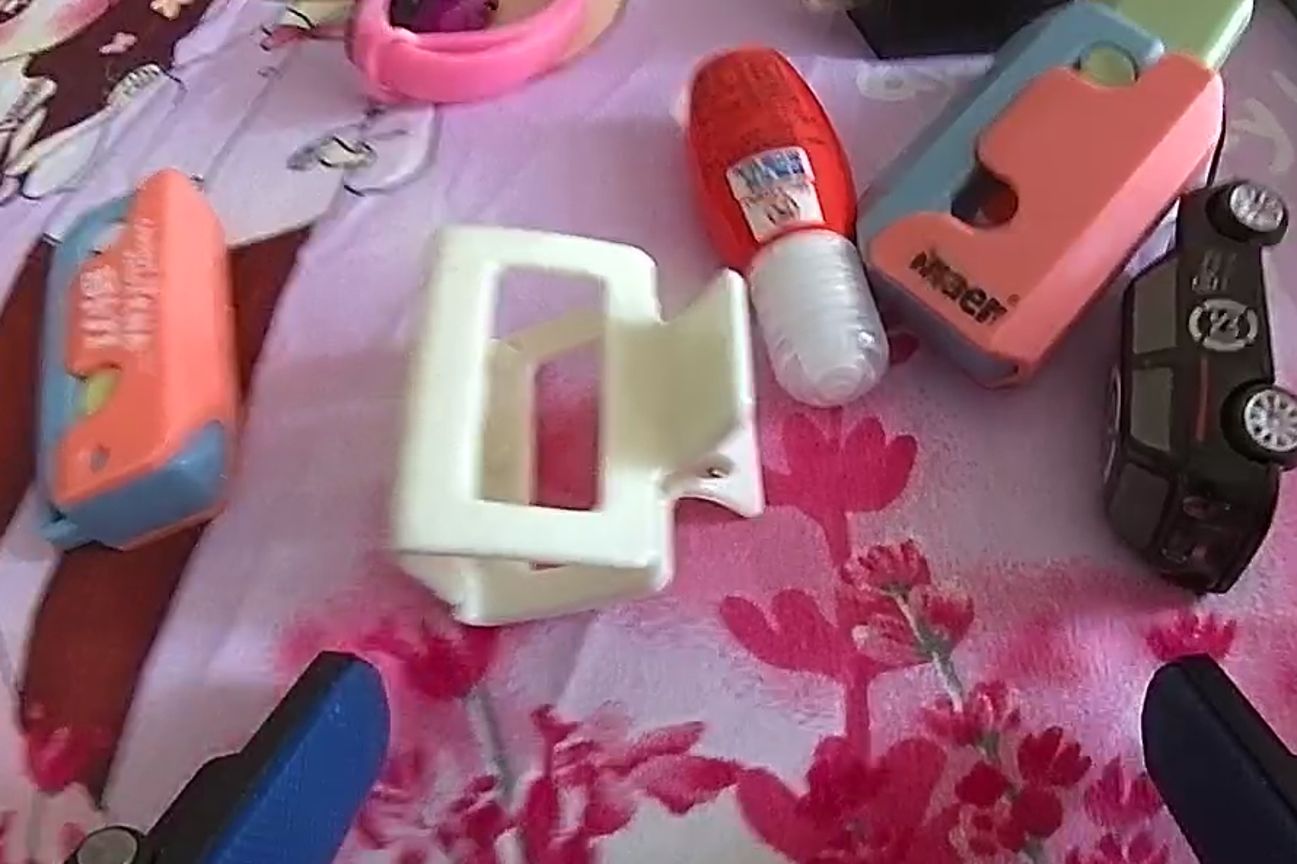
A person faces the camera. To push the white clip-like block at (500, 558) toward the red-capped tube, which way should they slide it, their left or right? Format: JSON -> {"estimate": "left"}
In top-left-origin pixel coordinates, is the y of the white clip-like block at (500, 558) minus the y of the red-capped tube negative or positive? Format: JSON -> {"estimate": "positive"}
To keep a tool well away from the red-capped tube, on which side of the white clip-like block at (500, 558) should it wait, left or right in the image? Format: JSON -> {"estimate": "left"}
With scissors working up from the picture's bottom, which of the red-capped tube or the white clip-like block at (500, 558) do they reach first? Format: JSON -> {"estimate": "the white clip-like block"}
